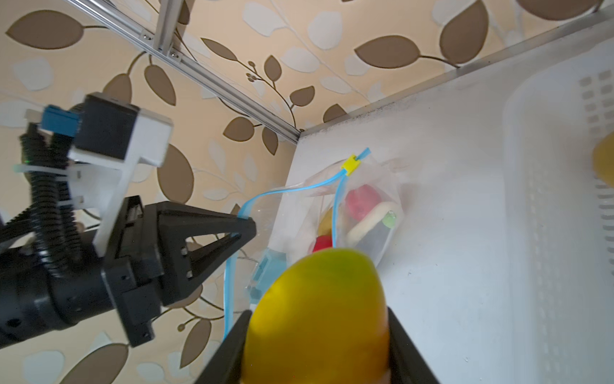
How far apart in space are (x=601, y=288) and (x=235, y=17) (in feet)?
2.040

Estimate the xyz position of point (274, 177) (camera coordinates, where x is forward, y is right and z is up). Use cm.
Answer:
(80.7, -10.5, 4.6)

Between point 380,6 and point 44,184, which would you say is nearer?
point 44,184

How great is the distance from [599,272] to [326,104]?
0.554 m

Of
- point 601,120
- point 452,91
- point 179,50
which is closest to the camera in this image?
point 601,120

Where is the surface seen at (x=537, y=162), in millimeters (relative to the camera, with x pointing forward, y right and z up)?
(207, 206, 25)

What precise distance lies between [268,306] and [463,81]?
1.491ft

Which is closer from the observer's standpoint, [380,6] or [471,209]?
[471,209]

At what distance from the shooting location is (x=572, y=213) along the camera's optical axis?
21.7cm

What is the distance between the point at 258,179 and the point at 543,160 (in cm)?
67.1

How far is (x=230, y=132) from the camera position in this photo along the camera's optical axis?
0.725 meters

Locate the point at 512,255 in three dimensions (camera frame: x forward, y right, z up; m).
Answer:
(0.181, 0.158, -0.046)

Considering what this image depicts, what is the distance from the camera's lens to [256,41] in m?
0.505

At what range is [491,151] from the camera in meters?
0.316

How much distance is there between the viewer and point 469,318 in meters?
0.278

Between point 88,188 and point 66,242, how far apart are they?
0.106 ft

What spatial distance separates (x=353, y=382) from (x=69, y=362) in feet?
2.372

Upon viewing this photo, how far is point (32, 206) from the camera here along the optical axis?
0.468ft

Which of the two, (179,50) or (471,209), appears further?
(179,50)

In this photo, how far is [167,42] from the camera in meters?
0.555

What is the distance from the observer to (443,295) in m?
0.306

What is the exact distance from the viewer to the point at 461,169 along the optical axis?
33.9 cm

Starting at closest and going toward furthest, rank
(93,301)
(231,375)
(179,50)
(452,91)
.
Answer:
(231,375) → (93,301) → (452,91) → (179,50)
